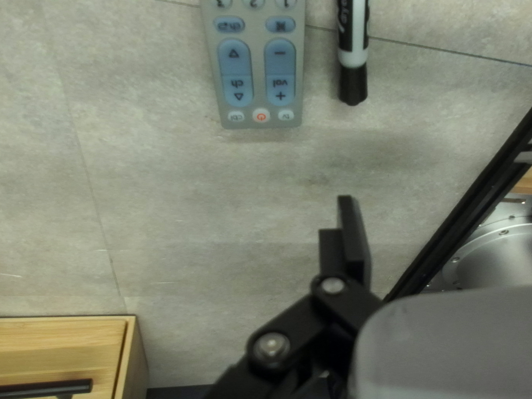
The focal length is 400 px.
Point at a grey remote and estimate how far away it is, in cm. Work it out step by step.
Pixel: (257, 70)
Edges: (211, 64), (303, 64)
Apparent size = 303 − 211 = 92 px
Physical size ≈ 4.6 cm
Distance from the camera = focal length × physical size ÷ apparent size = 400 × 4.6 ÷ 92 = 20.0 cm
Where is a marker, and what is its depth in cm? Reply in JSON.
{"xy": [353, 51], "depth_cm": 20.8}
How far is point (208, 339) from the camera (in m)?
0.512
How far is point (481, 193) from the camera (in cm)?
32.8
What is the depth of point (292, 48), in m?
0.195
